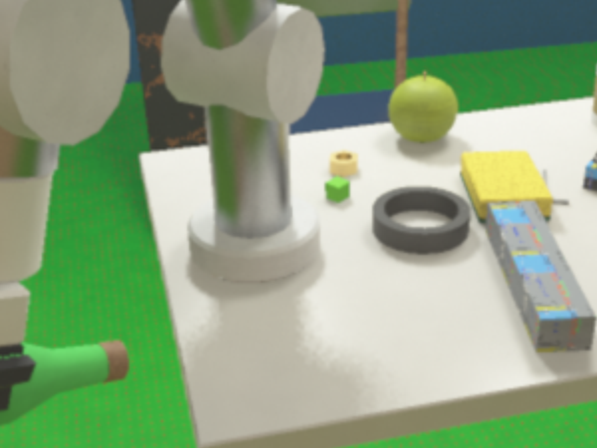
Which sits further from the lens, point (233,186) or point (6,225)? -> point (233,186)
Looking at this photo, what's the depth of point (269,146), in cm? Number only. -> 84.1
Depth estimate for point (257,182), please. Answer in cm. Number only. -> 85.3
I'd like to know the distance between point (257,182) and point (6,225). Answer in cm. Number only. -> 32.9
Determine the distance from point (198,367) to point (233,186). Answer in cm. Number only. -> 17.8
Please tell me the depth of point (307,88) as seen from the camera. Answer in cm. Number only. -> 83.5
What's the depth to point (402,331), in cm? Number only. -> 80.7
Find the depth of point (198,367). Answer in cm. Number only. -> 77.2
